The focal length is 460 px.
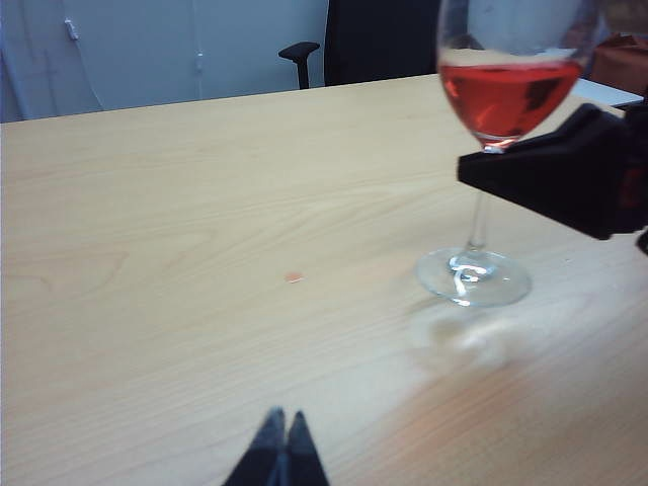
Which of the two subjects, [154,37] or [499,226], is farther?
[154,37]

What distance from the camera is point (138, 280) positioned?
34.7 cm

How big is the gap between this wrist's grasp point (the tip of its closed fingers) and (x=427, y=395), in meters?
0.191

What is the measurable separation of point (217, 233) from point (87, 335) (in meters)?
0.139

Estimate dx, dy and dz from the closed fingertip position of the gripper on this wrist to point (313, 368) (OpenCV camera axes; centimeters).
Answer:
(-0.3, 3.8, 18.7)

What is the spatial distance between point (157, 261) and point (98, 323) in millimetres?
73

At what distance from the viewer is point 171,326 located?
0.308m

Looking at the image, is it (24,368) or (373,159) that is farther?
(373,159)

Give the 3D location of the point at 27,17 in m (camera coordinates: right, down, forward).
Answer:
(-0.989, -0.736, 1.485)

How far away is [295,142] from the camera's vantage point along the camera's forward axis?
59.3 cm

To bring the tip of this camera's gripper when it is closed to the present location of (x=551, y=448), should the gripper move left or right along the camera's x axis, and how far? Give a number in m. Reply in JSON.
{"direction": "right", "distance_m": 0.124}

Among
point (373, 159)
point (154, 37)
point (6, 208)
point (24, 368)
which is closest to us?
point (24, 368)

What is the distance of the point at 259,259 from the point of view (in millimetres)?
374

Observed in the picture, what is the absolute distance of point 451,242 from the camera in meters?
0.406

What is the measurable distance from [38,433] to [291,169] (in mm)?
354

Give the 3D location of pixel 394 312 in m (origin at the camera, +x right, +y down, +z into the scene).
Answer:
(0.044, 0.048, 0.326)

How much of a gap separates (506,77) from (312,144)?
382 mm

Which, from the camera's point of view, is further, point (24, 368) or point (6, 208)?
point (6, 208)

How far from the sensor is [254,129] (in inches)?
24.69

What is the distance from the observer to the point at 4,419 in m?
0.246

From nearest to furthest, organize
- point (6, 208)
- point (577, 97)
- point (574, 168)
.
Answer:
1. point (574, 168)
2. point (6, 208)
3. point (577, 97)

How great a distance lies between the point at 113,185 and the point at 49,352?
0.765 feet

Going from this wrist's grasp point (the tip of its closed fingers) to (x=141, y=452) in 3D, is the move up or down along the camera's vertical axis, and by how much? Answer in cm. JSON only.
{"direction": "down", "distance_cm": 6.7}

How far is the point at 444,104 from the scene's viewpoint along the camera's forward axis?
0.746 metres

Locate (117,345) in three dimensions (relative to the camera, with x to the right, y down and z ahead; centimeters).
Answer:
(-13.6, 6.4, 29.2)

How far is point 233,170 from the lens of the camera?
51.6 centimetres

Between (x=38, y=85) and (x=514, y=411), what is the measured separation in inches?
72.98
